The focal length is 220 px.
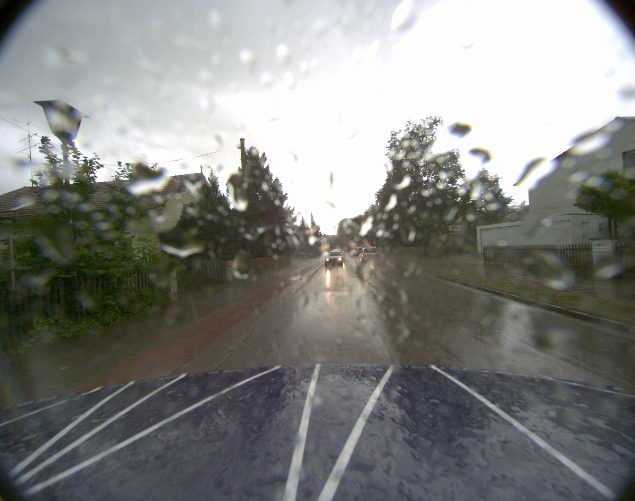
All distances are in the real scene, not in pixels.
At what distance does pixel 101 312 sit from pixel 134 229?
2.09 meters

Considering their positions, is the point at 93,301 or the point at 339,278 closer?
the point at 93,301

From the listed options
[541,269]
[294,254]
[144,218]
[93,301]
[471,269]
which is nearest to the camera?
[93,301]

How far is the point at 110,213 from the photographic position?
207 inches

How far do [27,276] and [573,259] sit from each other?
607 inches

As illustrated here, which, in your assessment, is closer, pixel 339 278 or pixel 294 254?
pixel 339 278

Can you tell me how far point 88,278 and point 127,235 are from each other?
1.53m

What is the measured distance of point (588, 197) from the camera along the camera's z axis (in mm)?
10483

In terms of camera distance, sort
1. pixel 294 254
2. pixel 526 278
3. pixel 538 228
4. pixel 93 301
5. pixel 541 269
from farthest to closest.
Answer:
pixel 294 254 > pixel 538 228 > pixel 526 278 > pixel 541 269 > pixel 93 301

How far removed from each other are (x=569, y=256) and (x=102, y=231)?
48.9 ft

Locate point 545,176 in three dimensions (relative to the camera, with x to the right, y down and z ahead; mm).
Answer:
(20942, -7079, 20575)

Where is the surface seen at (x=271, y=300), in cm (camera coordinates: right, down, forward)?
(-160, 158, 749)

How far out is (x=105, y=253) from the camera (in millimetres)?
4891

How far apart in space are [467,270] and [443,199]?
45.8ft

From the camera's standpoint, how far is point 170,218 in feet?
45.3

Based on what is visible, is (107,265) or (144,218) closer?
(107,265)

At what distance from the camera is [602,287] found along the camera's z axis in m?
7.41

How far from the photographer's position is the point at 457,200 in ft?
80.9

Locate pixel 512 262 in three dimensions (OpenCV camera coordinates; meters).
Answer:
(9.66, 0.47, 11.09)

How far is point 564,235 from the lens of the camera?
15458 mm

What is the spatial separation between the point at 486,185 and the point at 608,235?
9.13 meters

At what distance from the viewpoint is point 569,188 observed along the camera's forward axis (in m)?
19.2

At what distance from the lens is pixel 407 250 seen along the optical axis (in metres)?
27.3
